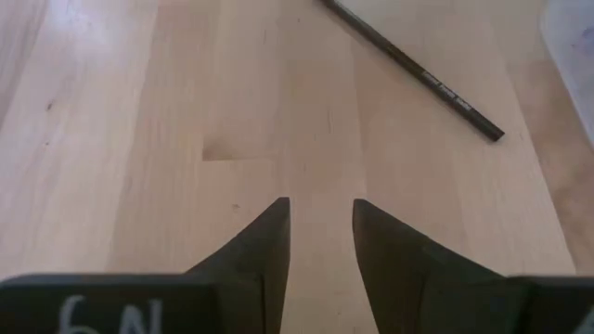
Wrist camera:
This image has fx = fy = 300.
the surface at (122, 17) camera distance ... 23.1 centimetres
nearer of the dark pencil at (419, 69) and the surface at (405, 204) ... the surface at (405, 204)
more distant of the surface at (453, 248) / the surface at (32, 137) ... the surface at (32, 137)
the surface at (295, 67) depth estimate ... 20.0 centimetres
